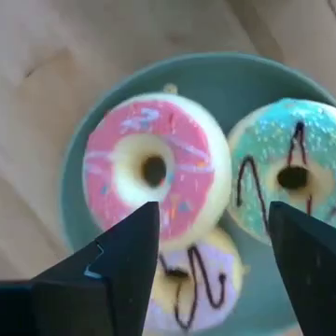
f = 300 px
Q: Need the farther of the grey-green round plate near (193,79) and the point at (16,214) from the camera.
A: Farther: the point at (16,214)
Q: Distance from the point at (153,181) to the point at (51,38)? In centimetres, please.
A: Roughly 10.4 centimetres in a straight line.
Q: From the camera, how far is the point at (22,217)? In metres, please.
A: Its depth is about 0.220 metres.
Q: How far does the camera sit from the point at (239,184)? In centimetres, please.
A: Approximately 15.6 centimetres.
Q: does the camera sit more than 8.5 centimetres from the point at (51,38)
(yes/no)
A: yes
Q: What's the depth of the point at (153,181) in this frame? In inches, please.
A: Roughly 6.5 inches.
